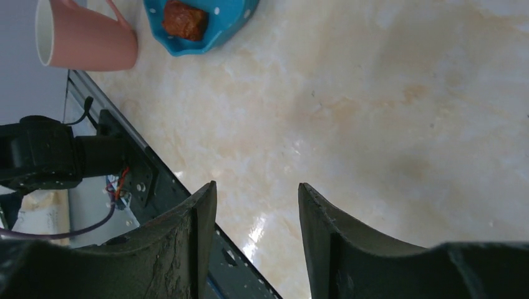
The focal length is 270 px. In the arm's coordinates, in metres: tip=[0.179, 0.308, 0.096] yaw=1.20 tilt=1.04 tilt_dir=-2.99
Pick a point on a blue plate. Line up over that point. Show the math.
Blue plate: at (230, 12)
Where the gripper would land: (327, 175)
Offset right in the image: about -0.093 m
Offset up in the image: about 0.150 m
Image right, in the arm's axes = (cos(yaw), sin(yaw)) = (cos(1.20), sin(1.20)) = (0.362, 0.932)
Image up, in the arm's axes = (-sin(yaw), cos(yaw)) = (-0.932, 0.362)
Move = offset right * image right + offset up * image up = -0.093 * (0.362, 0.932) + 0.150 * (-0.932, 0.362) = (-0.173, -0.032) m
New position = tip + move = (0.179, 0.308) + (-0.173, -0.032) = (0.006, 0.276) m
Distance to move = sqrt((-0.173)^2 + (-0.032)^2) = 0.176 m
Lined up to begin with (within 0.02 m)? 0.176 >= 0.02, so no
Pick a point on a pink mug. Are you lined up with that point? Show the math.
Pink mug: at (87, 42)
Where the gripper would land: (327, 175)
Offset right in the image: about -0.289 m
Offset up in the image: about 0.152 m
Image right, in the arm's axes = (cos(yaw), sin(yaw)) = (cos(1.20), sin(1.20)) = (0.362, 0.932)
Image up, in the arm's axes = (-sin(yaw), cos(yaw)) = (-0.932, 0.362)
Move = offset right * image right + offset up * image up = -0.289 * (0.362, 0.932) + 0.152 * (-0.932, 0.362) = (-0.246, -0.214) m
New position = tip + move = (0.179, 0.308) + (-0.246, -0.214) = (-0.067, 0.094) m
Distance to move = sqrt((-0.246)^2 + (-0.214)^2) = 0.326 m
Lined up (within 0.02 m)? 0.326 >= 0.02, so no
